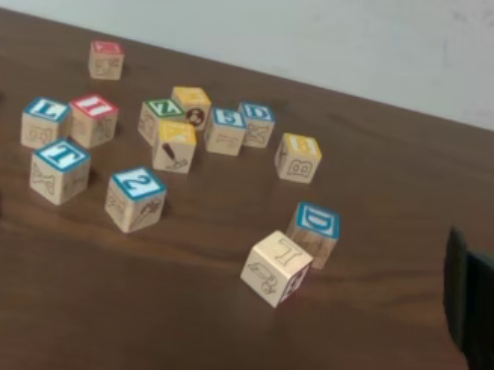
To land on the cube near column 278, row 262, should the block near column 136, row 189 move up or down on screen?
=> down
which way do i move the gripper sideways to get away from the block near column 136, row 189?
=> right
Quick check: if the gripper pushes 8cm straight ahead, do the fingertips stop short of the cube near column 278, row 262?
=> yes
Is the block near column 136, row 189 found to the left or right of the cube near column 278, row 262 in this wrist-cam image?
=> left
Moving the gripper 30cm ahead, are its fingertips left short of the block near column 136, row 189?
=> no
